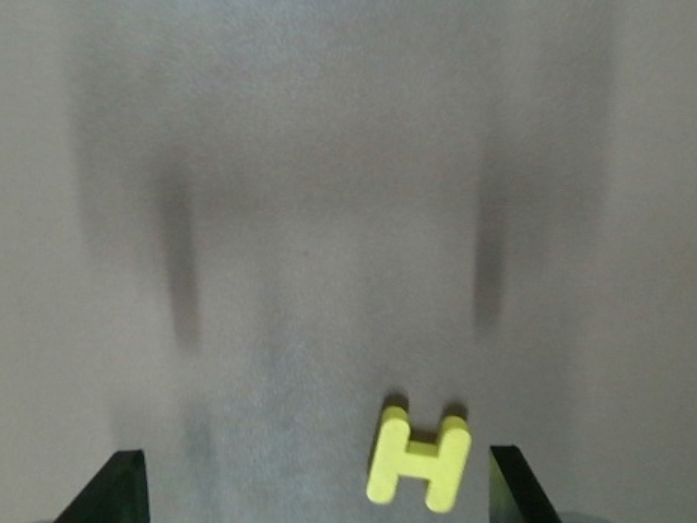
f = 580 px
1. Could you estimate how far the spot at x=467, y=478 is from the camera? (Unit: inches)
8.0
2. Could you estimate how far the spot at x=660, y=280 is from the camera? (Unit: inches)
7.3
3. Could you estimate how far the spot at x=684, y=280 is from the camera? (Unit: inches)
7.3
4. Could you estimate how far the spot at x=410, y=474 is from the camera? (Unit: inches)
7.6
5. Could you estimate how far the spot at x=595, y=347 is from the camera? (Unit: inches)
7.5
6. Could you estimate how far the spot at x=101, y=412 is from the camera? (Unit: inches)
7.5
